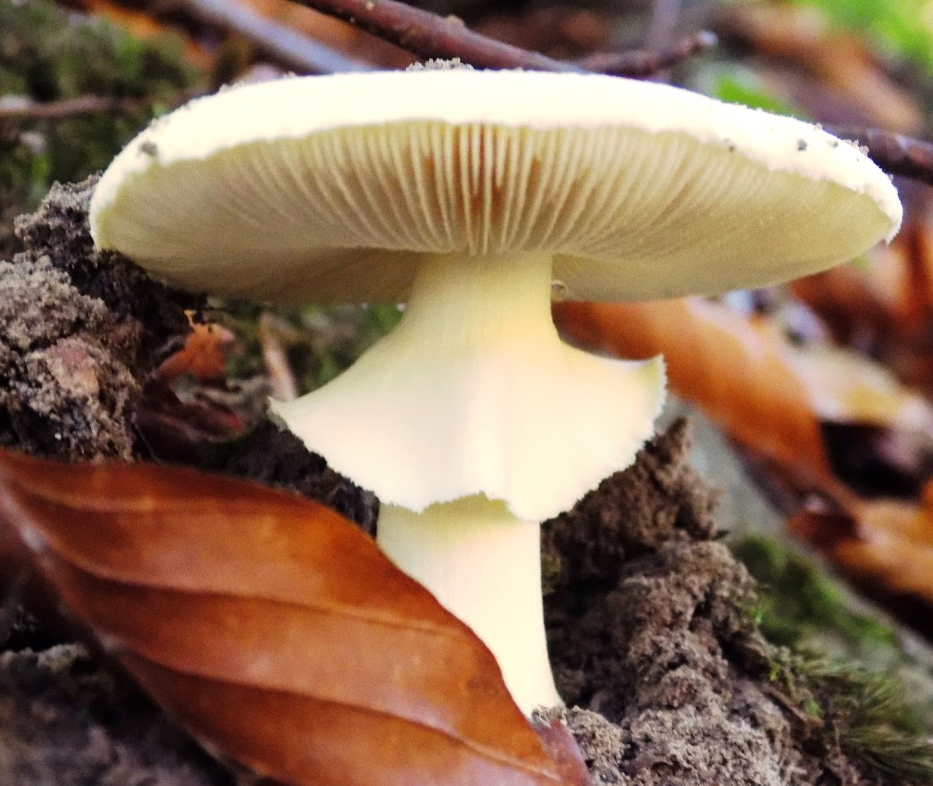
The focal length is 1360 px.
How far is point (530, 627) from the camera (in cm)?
12.4
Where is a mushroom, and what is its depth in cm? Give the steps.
Position in the image: (482, 276)
Opposite edges: (96, 243), (885, 237)
Span in the image = √((885 − 96)² + (243 − 237)²) = 789 px
Actual span ≈ 6.8 cm
Distance = focal length × actual span ÷ span in the image = 1360 × 6.8 ÷ 789 = 11.7 cm
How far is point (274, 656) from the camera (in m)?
0.10
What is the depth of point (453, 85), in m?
0.10
